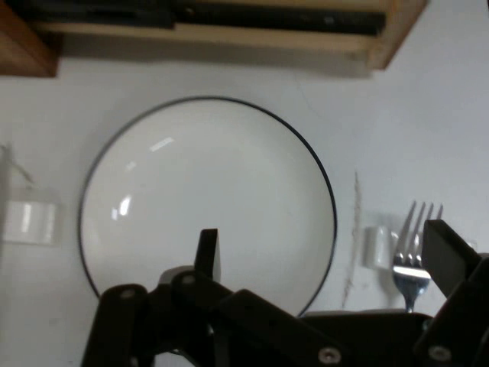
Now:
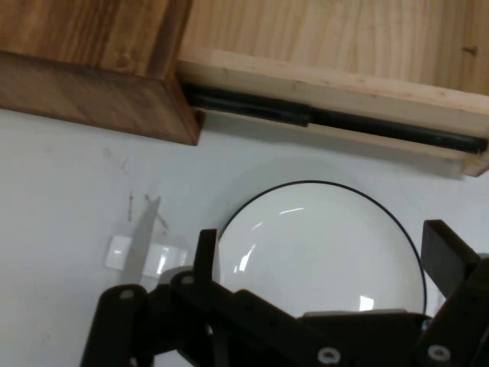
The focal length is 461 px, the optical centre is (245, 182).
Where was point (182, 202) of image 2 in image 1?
[45, 147]
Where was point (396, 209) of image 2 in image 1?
[301, 122]
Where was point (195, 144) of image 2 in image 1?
[53, 75]
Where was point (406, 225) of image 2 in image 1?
[313, 138]
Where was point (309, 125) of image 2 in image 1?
[177, 26]
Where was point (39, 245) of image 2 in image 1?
out of view
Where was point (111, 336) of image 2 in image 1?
on the gripper
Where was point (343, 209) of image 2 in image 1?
[236, 127]
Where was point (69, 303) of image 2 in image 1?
out of view
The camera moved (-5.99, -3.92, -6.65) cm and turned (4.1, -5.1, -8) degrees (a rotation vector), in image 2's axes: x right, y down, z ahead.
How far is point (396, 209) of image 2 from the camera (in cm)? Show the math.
In image 1: (301, 122)
Lens distortion: small
With the camera's turn undone = (301, 122) rotated by (-4.1, 5.1, 8) degrees = (348, 166)
Disparity in x = 348 - 396 = -48 px
Pixels from centre = 348 - 245 = 103 px
Depth = (focal length * move right - pixels from centre * move ahead) / disparity = (461 * (-5.99) - 103 * (-6.65)) / (-48) = (-2761.39 - (-684.95)) / (-48) = -2076.44 / (-48) = 43.3 cm
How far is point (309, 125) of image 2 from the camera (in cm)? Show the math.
In image 1: (177, 26)
Lens distortion: small
With the camera's turn undone = (177, 26) rotated by (-4.1, 5.1, 8) degrees = (239, 58)
Disparity in x = 239 - 309 = -70 px
Pixels from centre = 239 - 245 = -6 px
Depth = (focal length * move right - pixels from centre * move ahead) / disparity = (461 * (-5.99) - (-6) * (-6.65)) / (-70) = (-2761.39 - 39.9) / (-70) = -2801.29 / (-70) = 40.0 cm
